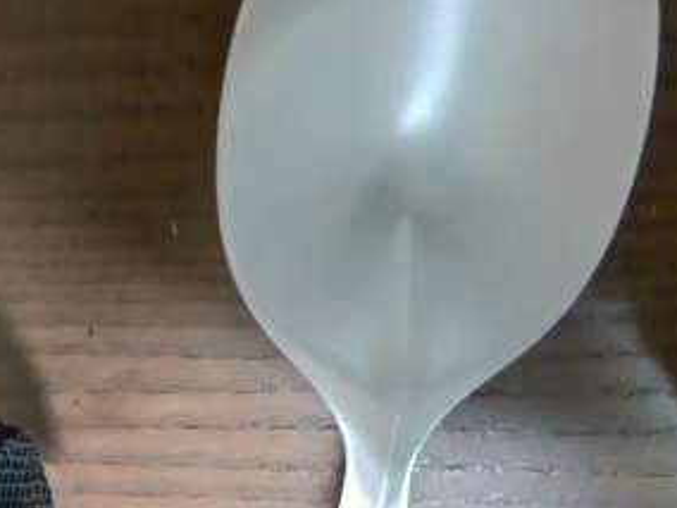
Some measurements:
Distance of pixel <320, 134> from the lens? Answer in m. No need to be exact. 0.08
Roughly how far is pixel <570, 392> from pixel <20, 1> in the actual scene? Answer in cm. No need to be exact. 7
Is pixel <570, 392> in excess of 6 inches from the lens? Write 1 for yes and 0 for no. 0
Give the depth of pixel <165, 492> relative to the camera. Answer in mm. 108
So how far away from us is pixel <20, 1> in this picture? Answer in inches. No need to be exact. 3
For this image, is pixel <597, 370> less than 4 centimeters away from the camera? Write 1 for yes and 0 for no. 0
